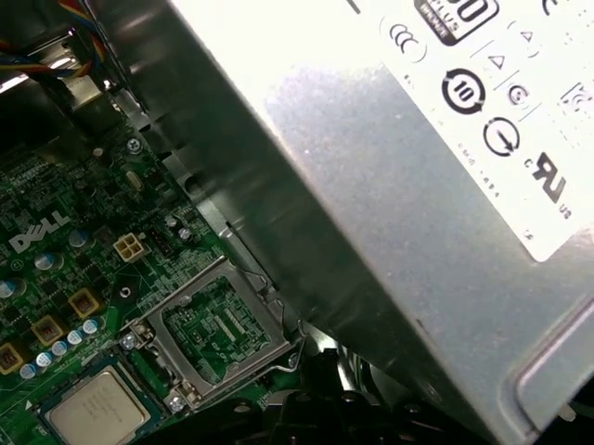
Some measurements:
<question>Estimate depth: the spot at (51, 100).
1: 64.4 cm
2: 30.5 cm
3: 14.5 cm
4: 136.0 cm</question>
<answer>3: 14.5 cm</answer>
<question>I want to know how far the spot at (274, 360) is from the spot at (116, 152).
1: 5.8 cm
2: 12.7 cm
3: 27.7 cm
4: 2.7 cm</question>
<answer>2: 12.7 cm</answer>
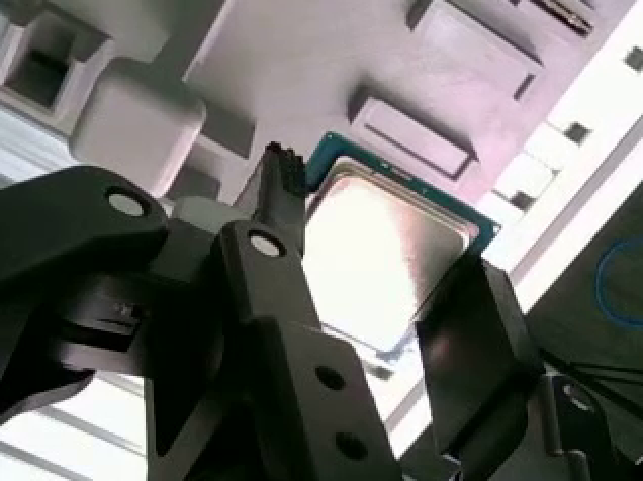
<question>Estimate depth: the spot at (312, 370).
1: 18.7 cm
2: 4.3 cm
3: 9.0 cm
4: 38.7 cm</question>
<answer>3: 9.0 cm</answer>
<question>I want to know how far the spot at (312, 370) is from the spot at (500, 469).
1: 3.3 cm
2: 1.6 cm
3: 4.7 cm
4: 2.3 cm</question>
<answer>3: 4.7 cm</answer>
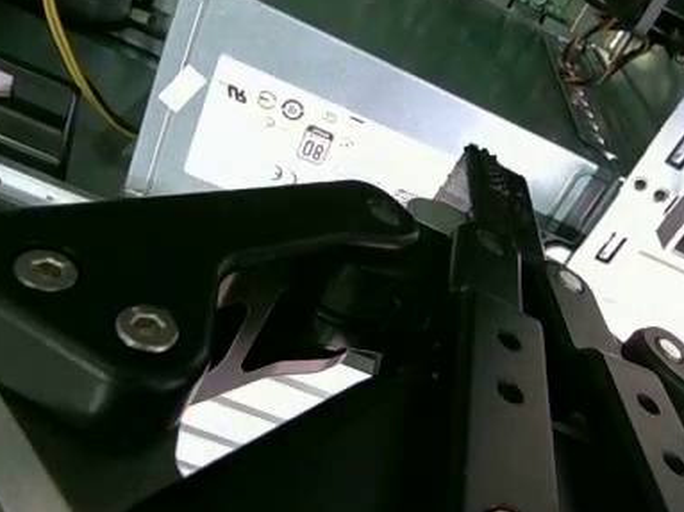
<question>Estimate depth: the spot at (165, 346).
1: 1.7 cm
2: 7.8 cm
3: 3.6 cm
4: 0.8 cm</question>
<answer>2: 7.8 cm</answer>
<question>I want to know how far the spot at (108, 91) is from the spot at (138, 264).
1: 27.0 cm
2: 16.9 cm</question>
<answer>1: 27.0 cm</answer>
